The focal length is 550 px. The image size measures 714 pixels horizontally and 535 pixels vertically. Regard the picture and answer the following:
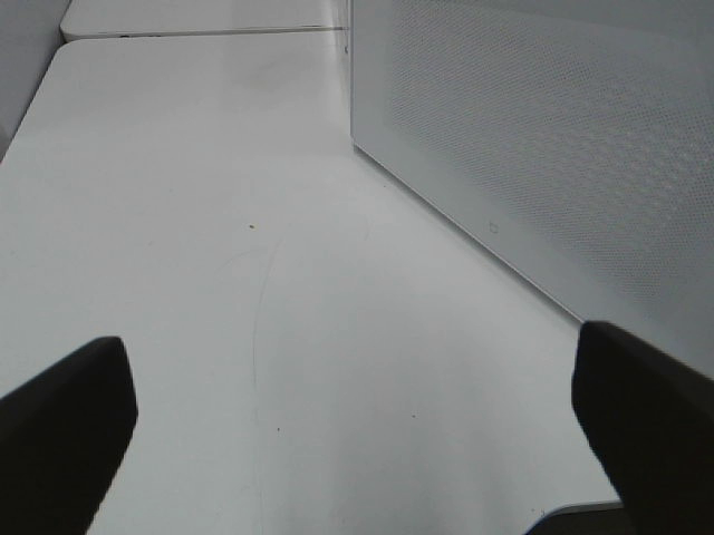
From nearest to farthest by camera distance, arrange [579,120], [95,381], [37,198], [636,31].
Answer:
[95,381] < [636,31] < [579,120] < [37,198]

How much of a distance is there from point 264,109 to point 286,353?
0.296m

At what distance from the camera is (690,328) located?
328 millimetres

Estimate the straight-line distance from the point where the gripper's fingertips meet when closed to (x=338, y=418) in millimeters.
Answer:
261

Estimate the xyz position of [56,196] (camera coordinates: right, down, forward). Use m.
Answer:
(-0.272, -0.042, 0.507)

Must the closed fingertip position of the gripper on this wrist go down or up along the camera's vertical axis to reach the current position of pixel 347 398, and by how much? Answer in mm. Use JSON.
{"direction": "down", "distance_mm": 74}

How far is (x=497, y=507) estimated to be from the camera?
0.331 metres

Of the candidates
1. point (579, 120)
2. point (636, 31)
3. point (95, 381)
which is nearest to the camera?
point (95, 381)

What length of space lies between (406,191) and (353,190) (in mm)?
49

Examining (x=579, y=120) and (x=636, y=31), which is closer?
(x=636, y=31)

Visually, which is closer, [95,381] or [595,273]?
[95,381]

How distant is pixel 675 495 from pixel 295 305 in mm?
351

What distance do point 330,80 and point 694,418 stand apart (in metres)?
0.580

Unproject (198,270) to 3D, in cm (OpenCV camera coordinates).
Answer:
(-12.8, 2.2, 45.0)

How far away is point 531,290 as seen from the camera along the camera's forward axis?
0.432 m

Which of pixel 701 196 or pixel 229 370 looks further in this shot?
pixel 229 370

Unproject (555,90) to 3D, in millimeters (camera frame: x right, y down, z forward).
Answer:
(118, -90, 326)

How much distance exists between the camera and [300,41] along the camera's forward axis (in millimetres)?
674

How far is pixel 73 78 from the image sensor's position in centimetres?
62.9

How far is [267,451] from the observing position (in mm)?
354

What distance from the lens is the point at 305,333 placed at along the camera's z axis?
41.0 centimetres

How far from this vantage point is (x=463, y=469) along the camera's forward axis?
1.133 ft

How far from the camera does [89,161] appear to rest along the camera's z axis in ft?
1.766

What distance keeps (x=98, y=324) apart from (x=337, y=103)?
0.326m

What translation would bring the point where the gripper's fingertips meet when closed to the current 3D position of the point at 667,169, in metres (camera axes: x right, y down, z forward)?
(0.165, -0.070, 0.172)

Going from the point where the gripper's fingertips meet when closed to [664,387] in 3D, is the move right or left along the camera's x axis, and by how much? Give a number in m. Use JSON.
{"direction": "right", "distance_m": 0.051}

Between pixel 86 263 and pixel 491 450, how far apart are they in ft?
1.128
